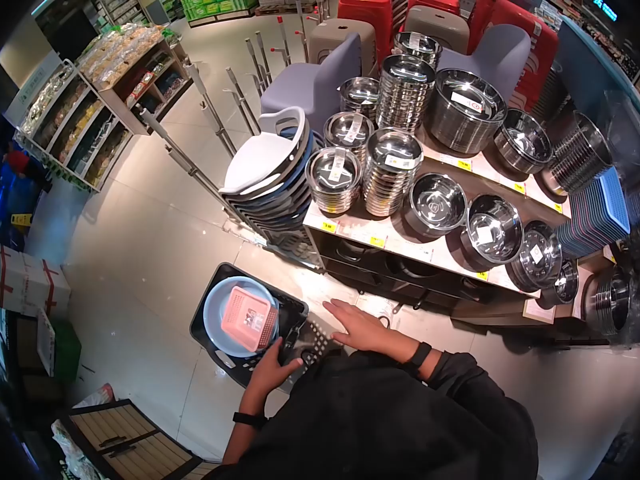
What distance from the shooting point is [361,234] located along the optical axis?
2.127ft

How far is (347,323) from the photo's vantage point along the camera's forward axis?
0.478 metres

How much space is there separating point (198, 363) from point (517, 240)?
165.9 cm

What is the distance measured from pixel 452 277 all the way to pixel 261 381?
0.716m

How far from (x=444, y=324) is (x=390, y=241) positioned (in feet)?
2.988

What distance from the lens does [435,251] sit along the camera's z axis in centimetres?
61.6

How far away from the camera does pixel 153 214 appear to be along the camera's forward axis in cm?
208.6

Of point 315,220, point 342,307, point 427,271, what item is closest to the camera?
point 342,307

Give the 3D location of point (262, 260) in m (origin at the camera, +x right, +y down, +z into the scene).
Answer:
(-0.348, 0.126, 1.450)

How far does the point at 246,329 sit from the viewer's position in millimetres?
930

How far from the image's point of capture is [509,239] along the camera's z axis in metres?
0.531

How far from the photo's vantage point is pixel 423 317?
124.0cm

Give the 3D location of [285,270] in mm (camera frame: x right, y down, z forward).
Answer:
(-199, 180, 1416)

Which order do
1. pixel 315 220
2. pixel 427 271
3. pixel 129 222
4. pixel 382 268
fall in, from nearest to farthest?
pixel 315 220 < pixel 427 271 < pixel 382 268 < pixel 129 222

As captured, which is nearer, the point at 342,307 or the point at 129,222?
the point at 342,307

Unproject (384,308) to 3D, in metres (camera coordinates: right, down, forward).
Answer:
(0.361, 0.382, 1.304)

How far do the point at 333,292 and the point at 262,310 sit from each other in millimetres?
568

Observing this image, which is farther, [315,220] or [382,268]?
[382,268]

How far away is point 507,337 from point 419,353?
1327 millimetres

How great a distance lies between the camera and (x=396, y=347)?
1.388 feet

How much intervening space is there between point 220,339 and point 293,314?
0.500 metres

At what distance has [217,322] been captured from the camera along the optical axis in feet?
3.018

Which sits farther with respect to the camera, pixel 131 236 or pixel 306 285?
pixel 131 236
